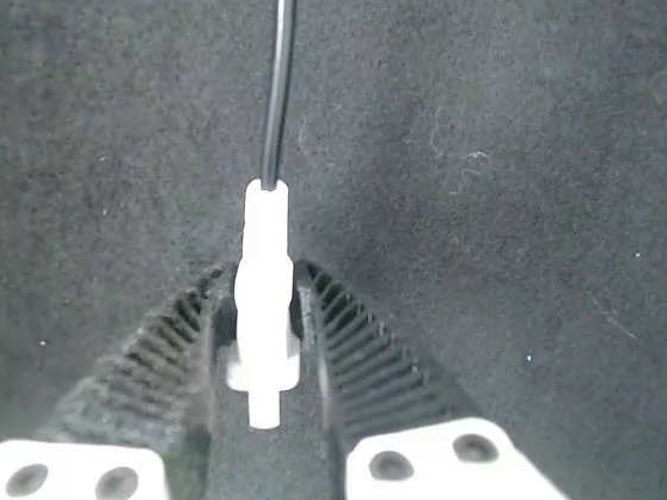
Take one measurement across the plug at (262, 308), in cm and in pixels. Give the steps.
Actual size: about 5.5 cm
Edge pixels: (262, 188), (262, 428)
Size in the image = 428 - 188 = 240 px
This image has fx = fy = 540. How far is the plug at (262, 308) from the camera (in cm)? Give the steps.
Distance from the camera = focal length * actual size / size in the image = 540 * 5.5 / 240 = 12.4 cm
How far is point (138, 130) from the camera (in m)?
0.146
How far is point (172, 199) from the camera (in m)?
0.149
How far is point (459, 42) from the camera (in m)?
0.144
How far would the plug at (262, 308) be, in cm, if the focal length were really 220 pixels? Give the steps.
Distance from the camera = focal length * actual size / size in the image = 220 * 5.5 / 240 = 5.0 cm
